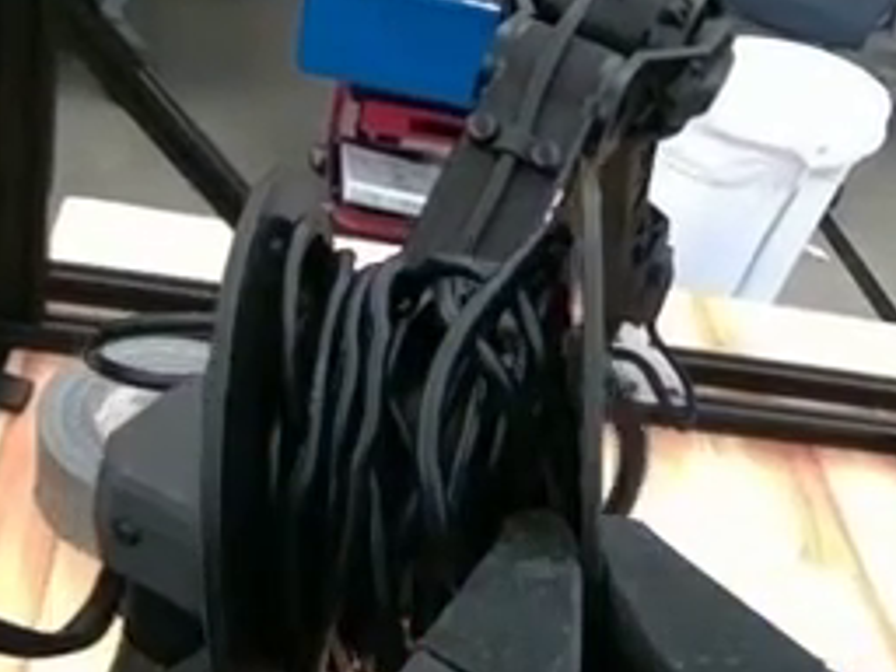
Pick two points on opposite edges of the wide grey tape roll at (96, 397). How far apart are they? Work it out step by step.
Actual size: about 8.3 cm
Edges: (51, 524), (101, 379)
Size in the image = sqrt((101 - 51)^2 + (524 - 379)^2) = 153 px
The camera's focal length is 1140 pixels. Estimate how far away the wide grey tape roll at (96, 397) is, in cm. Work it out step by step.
Distance = focal length * actual size / size in the image = 1140 * 8.3 / 153 = 61.8 cm
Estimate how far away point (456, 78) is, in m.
2.13
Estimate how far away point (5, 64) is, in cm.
58.3
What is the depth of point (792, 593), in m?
0.69
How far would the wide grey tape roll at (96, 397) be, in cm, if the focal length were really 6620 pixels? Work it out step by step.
Distance = focal length * actual size / size in the image = 6620 * 8.3 / 153 = 359.1 cm
